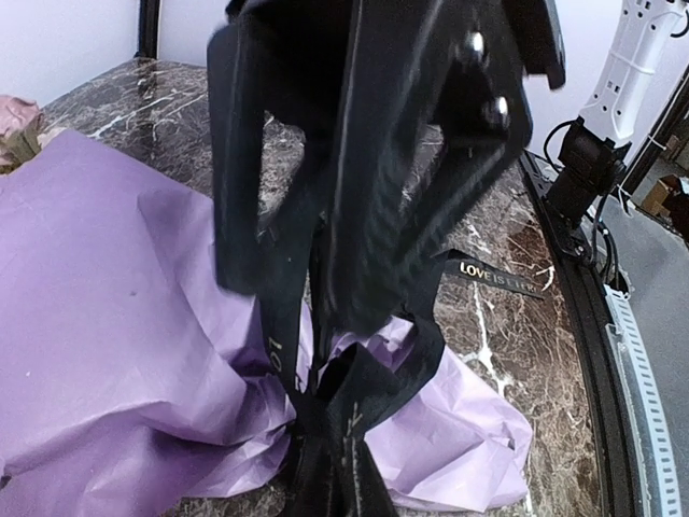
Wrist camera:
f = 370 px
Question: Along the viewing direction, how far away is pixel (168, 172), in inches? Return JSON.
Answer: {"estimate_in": 13}

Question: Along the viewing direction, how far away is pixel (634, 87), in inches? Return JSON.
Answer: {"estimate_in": 11}

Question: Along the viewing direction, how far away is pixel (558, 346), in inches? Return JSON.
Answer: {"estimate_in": 12}

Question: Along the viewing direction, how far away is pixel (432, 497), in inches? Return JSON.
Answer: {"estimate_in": 5}

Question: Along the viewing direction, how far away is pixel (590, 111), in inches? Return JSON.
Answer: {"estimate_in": 13}

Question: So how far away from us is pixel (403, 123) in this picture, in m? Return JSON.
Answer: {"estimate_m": 0.06}

